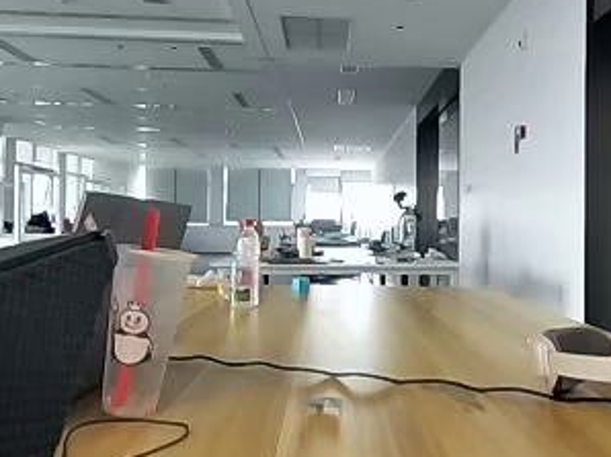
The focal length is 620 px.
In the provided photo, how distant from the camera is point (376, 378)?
0.81m

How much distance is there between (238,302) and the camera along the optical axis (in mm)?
1521

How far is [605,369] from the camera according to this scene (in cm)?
62.0

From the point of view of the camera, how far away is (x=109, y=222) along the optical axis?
657mm

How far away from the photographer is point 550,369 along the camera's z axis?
0.67m

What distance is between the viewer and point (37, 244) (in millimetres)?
85

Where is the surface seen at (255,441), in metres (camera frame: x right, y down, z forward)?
(-0.045, 0.200, 0.596)

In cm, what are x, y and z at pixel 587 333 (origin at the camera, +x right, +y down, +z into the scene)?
(33.5, 12.5, 70.2)

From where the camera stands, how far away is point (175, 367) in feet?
2.94

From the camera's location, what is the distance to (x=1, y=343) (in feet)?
0.24

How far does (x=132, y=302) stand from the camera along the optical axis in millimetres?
680
